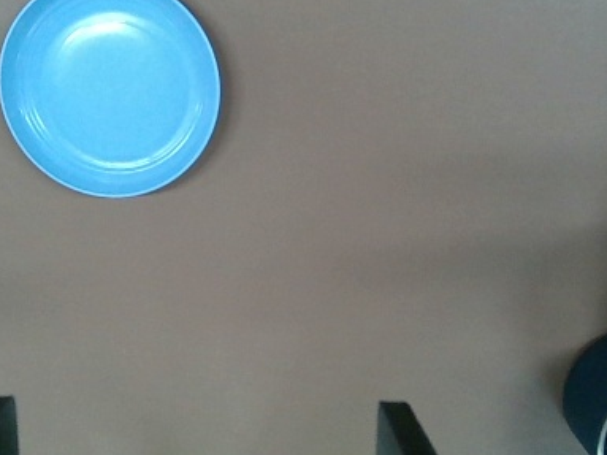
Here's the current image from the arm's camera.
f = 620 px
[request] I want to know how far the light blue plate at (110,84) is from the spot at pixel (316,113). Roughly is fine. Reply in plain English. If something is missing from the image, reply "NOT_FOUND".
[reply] I get 19 centimetres.
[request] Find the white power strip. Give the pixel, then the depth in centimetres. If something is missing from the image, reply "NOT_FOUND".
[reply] NOT_FOUND
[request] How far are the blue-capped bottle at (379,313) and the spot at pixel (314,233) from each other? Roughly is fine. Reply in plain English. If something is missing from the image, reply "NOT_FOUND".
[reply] NOT_FOUND
